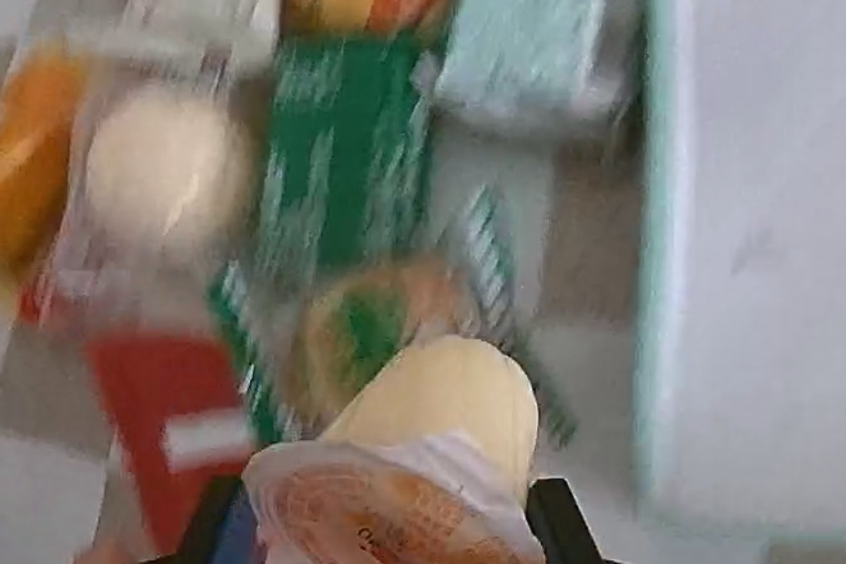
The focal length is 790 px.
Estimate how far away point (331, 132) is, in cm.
21.3
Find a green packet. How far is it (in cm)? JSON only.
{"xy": [346, 135], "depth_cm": 21.1}
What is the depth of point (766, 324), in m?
0.180
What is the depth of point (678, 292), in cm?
19.1
